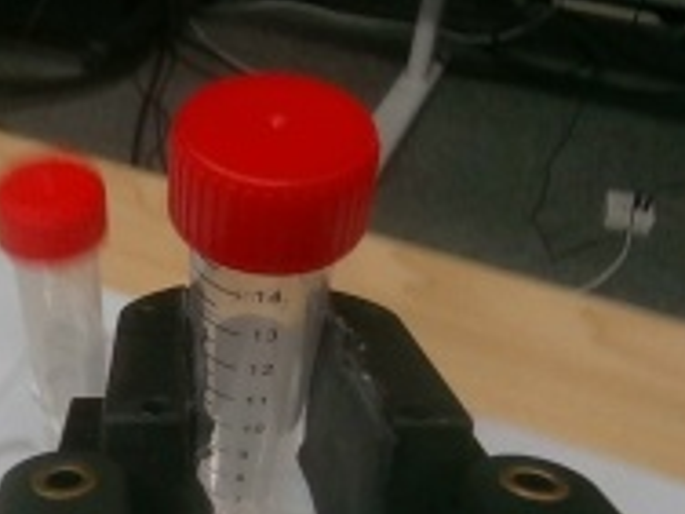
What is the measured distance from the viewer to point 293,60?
174.8 centimetres

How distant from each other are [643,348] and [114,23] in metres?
1.365

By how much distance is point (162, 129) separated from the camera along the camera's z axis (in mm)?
1508

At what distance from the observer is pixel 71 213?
0.135m

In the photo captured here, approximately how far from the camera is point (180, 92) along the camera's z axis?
5.256ft

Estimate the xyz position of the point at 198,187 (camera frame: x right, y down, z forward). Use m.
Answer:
(-0.012, -0.006, 0.065)

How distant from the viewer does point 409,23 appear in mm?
1904

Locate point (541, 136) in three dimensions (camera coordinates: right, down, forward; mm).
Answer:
(354, -220, 1599)

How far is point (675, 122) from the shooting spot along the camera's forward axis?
66.48 inches

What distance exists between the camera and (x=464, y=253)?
1316mm

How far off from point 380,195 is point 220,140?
4.421 feet

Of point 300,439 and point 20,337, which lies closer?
point 300,439

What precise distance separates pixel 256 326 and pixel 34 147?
0.353 m

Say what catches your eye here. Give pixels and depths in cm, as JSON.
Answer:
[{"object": "red cap", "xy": [275, 169], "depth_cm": 6.3}]

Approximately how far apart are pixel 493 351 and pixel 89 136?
1.289 metres

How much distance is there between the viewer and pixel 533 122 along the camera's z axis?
5.384ft

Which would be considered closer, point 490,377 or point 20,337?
point 20,337

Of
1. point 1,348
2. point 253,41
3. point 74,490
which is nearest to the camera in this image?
point 74,490
